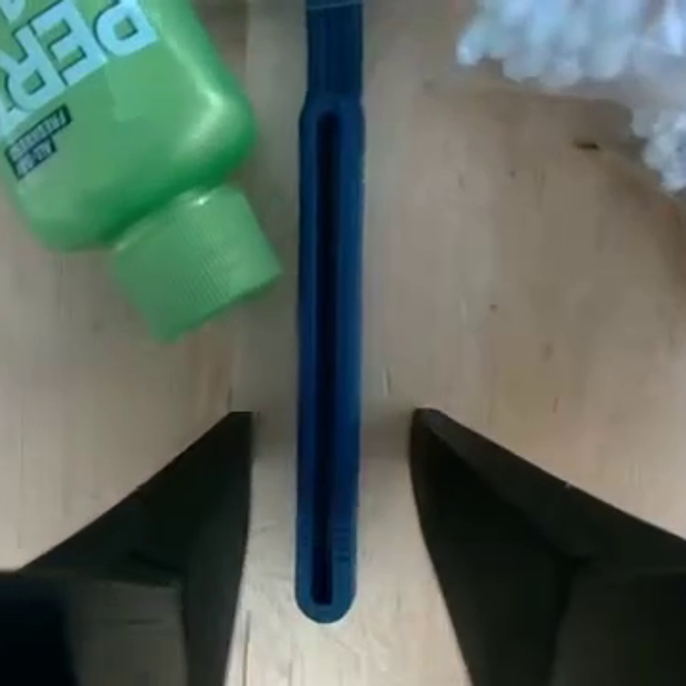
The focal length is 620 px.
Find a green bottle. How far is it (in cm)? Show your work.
Pixel: (90, 82)
Edge pixels: (7, 188), (222, 62)
Span in pixels = sqrt((222 - 7)^2 + (188 - 62)^2) = 249 px
Actual span: about 3.1 cm
Depth = focal length * actual span / span in pixels = 620 * 3.1 / 249 = 7.7 cm
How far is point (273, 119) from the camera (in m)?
0.097
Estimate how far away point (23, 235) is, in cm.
10.1
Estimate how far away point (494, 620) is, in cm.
8.1
